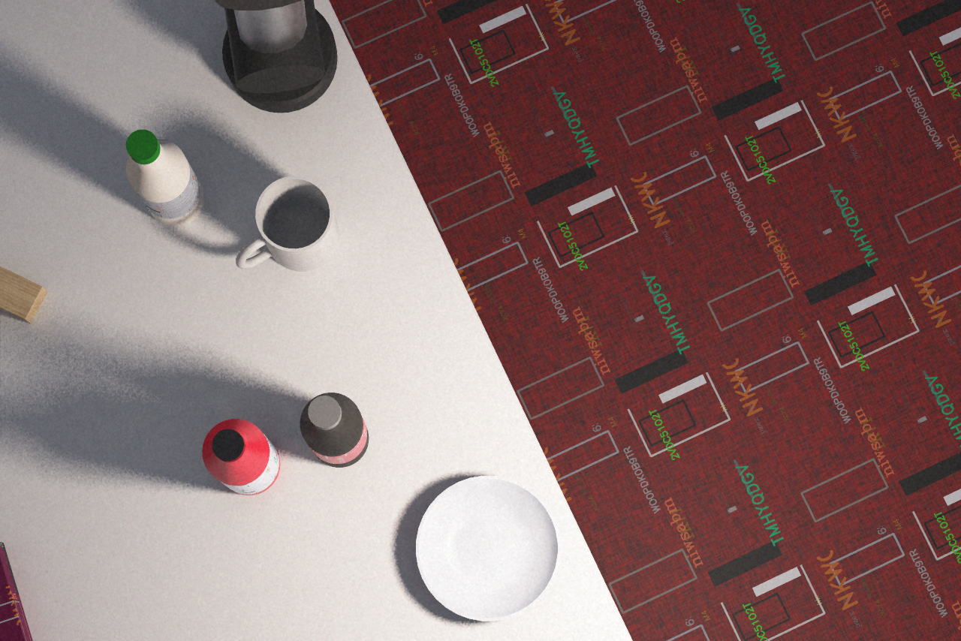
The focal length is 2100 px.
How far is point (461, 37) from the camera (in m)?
2.868
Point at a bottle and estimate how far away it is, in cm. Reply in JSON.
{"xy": [241, 457], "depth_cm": 198.8}
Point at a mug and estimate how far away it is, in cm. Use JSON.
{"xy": [293, 226], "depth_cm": 219.6}
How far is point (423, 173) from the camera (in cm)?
283.6
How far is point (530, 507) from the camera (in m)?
2.135
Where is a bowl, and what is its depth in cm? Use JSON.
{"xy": [488, 548], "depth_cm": 214.3}
